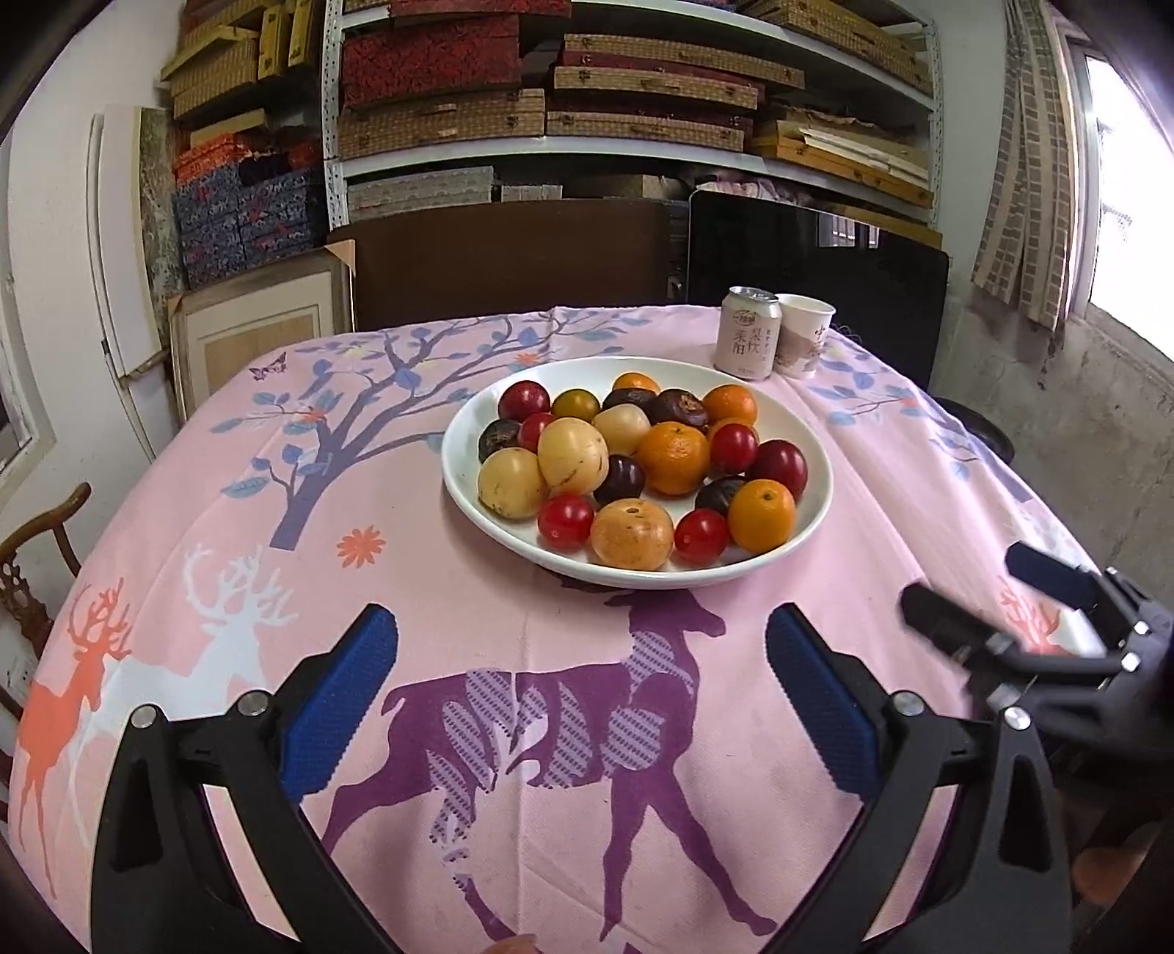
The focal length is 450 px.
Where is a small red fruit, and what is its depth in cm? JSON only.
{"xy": [523, 398], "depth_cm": 31.5}
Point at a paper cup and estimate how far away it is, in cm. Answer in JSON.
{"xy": [805, 316], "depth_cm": 41.1}
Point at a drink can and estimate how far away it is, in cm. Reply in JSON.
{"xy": [752, 312], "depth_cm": 40.4}
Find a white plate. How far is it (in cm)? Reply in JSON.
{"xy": [585, 372], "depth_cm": 38.5}
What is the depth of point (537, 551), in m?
0.204
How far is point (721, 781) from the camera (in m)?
0.149
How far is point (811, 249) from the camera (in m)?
0.991
